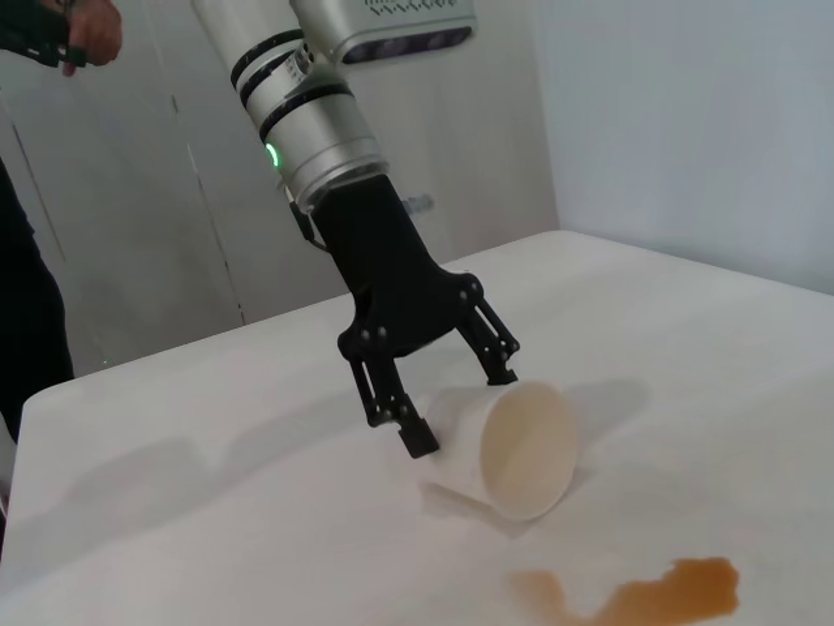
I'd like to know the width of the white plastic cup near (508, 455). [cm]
7.4 cm
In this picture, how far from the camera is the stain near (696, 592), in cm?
33.4 cm
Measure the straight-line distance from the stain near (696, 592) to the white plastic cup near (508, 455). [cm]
10.8 cm
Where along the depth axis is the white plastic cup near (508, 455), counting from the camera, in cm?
40.3 cm
